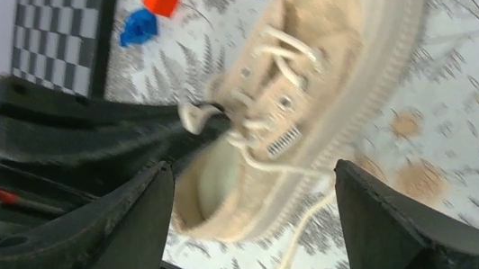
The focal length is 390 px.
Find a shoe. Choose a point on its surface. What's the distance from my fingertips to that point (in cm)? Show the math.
Where the fingertips would meet: pixel (253, 170), depth ~ 14.9 cm
Shoe: pixel (306, 86), depth ~ 23.7 cm
Forward = object depth - fingertip depth = 23.7 - 14.9 = 8.8 cm
Right of the fingertips ~ 3.2 cm
Down from the fingertips ~ -4.0 cm
Total distance = sqrt(forward**2 + right**2 + down**2) = sqrt(8.8**2 + 3.2**2 + (-4.0)**2) = 10.2 cm
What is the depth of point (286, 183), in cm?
26.5
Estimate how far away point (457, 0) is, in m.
0.232
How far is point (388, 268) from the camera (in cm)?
9.1
